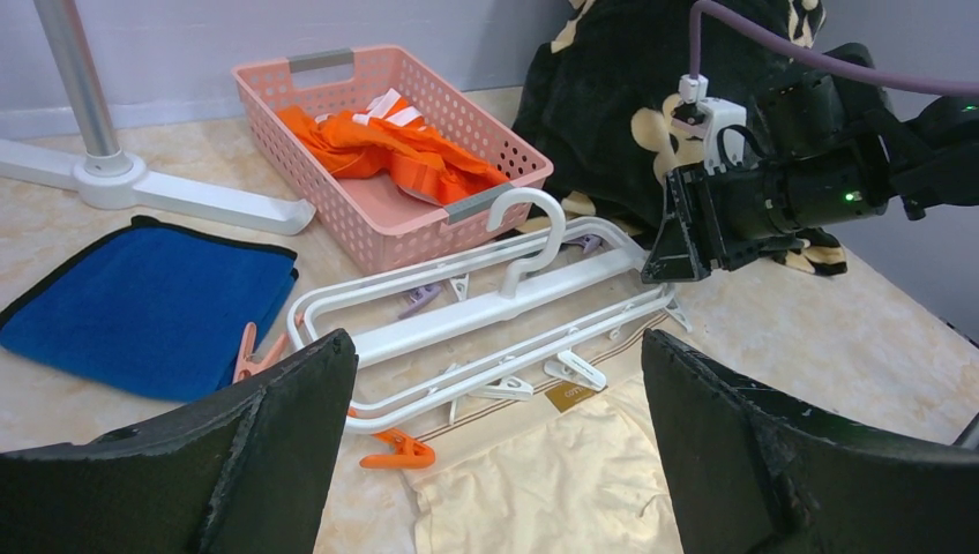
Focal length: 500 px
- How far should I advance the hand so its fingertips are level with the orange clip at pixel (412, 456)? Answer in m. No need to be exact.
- Looks like 0.05 meters.
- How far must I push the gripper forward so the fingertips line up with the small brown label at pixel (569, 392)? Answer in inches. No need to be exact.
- 5 inches.
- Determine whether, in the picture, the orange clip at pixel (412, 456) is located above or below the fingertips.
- The orange clip at pixel (412, 456) appears below the fingertips in the picture.
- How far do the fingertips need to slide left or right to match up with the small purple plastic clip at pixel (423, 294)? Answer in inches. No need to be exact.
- Probably 3 inches to the left.
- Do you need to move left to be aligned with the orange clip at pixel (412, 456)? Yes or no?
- yes
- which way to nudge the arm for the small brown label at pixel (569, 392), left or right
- The small brown label at pixel (569, 392)? right.
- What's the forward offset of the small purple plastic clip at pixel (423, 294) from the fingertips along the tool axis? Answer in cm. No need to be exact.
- That'd be 20 centimeters.
